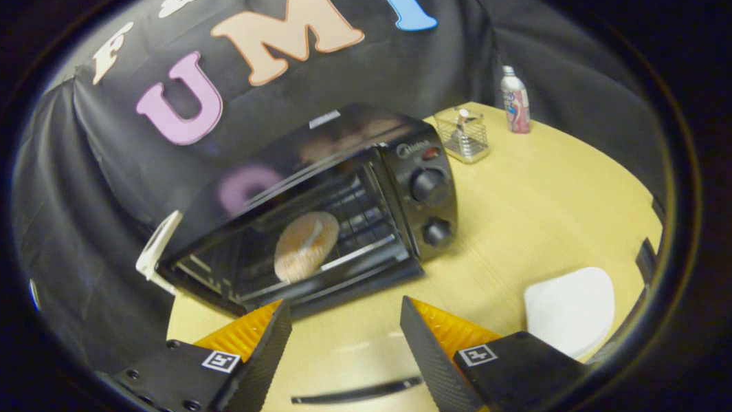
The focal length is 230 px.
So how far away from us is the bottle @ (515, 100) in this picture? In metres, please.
0.37 metres

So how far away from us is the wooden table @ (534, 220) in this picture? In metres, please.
0.27 metres

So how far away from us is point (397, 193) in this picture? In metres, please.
0.20 metres

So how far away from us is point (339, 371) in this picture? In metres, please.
0.19 metres

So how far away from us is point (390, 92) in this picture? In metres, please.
0.61 metres

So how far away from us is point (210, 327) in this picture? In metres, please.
0.28 metres

